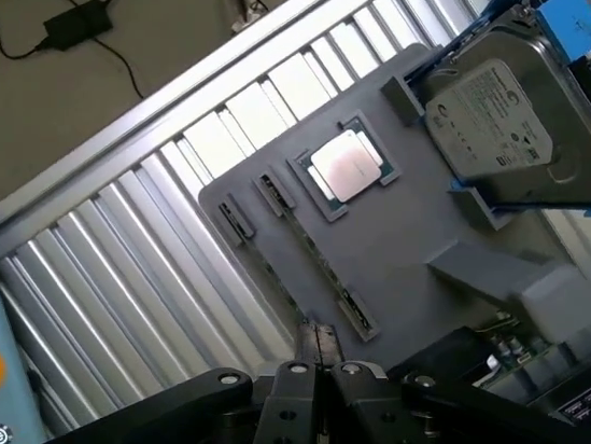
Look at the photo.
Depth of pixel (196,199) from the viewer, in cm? about 32.6 centimetres
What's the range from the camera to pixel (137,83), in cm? about 114.5 centimetres
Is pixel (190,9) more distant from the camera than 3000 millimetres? no
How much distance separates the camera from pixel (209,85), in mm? about 323 millimetres
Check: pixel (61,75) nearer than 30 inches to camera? no
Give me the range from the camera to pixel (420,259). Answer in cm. about 32.7 centimetres
